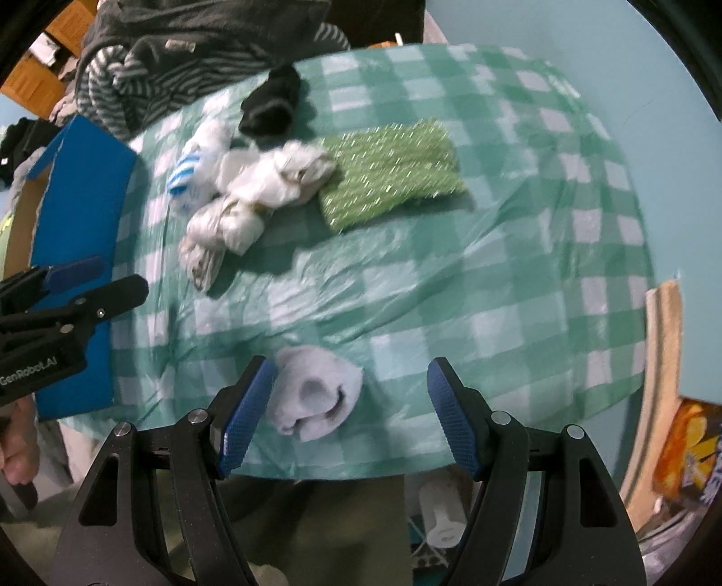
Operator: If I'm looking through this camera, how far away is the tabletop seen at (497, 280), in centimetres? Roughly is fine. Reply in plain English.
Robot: The camera sees the tabletop seen at (497, 280) at a depth of 17 centimetres.
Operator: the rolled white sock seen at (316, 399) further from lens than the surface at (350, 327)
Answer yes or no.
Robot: no
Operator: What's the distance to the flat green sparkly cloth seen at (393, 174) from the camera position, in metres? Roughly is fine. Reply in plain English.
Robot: In camera coordinates, the flat green sparkly cloth seen at (393, 174) has a depth of 0.18 metres.
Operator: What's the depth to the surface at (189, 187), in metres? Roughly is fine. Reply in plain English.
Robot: In this image, the depth of the surface at (189, 187) is roughly 0.17 metres.
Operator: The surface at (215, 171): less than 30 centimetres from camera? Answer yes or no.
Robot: yes
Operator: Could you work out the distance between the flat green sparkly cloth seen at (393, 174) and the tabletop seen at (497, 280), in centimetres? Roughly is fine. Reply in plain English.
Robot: The actual distance between the flat green sparkly cloth seen at (393, 174) and the tabletop seen at (497, 280) is close to 10 centimetres.
